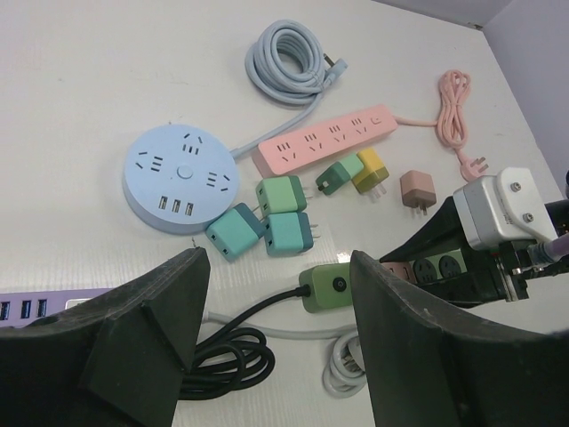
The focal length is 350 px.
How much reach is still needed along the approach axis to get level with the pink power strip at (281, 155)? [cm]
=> 22.0
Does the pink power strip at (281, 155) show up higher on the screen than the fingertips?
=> yes
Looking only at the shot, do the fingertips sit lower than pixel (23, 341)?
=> no
